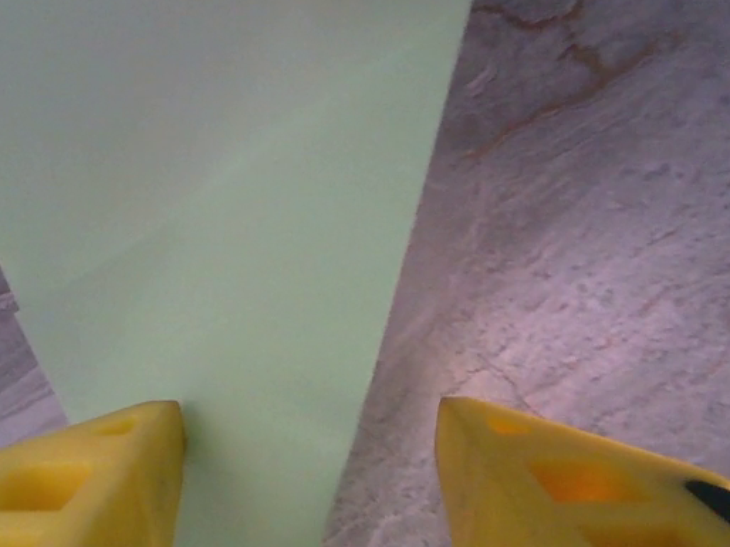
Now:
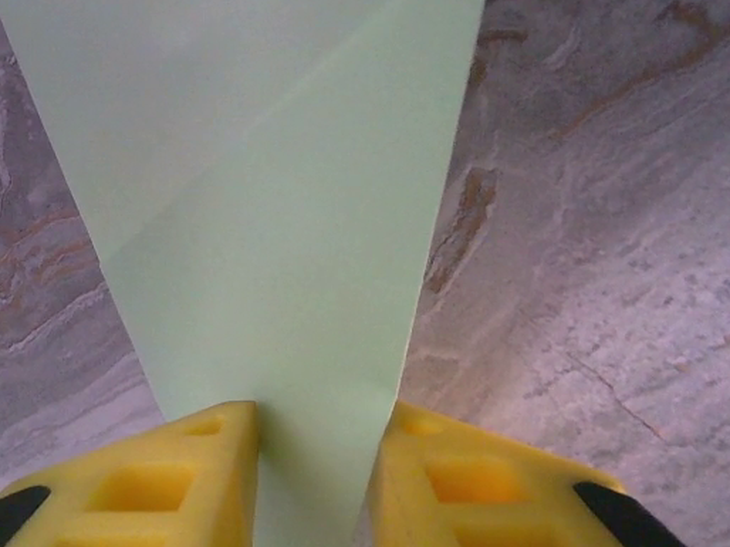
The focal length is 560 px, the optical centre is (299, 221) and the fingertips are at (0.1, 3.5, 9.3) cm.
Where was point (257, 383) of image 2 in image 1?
[184, 389]
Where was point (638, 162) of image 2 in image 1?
[541, 183]
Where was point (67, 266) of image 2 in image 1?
out of view
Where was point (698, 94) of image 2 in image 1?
[590, 126]
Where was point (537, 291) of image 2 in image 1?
[453, 298]
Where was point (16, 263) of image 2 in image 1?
out of view
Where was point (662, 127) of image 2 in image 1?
[562, 153]
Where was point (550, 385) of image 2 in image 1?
[462, 384]
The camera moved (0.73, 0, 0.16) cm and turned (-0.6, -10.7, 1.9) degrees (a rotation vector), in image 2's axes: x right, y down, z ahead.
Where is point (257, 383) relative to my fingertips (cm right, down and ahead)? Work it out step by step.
In image 1: (184, 389)
Lens distortion: small
Without the rotation = (184, 389) rotated by (0.6, 10.7, -1.9) degrees = (296, 381)
Parallax in x = 296 - 257 = 39 px
Pixels from centre = 296 - 299 = -3 px
Depth = (focal length * move right - pixels from centre * move ahead) / parallax = (560 * 0.73 - (-3) * 0.16) / 39 = (408.8 - (-0.48)) / 39 = 409.28 / 39 = 10.5 cm
Right of the camera = (x - centre x) * depth / focal length = (257 - 299) * 10.5 / 560 = -0.8 cm
Down from the camera = (y - centre y) * depth / focal length = (383 - 221) * 10.5 / 560 = 3.0 cm
Offset = (right, down, depth) - fingertips = (-0.8, 3.0, 10.5) - (0.1, 3.5, 9.3) = (-0.9, -0.5, 1.2) cm
Between the fingers? maybe
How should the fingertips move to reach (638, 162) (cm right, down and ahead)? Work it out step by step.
In image 1: (541, 183)
Lens distortion: small, but the shift is too small to rely on once the turn is undone
Depth: about 9.6 cm
Right of the camera = (x - centre x) * depth / focal length = (638 - 299) * 9.6 / 560 = 5.8 cm
Down from the camera = (y - centre y) * depth / focal length = (162 - 221) * 9.6 / 560 = -1.0 cm
Offset = (right, down, depth) - fingertips = (5.8, -1.0, 9.6) - (0.1, 3.5, 9.3) = (5.7, -4.5, 0.3) cm
Between the fingers? no
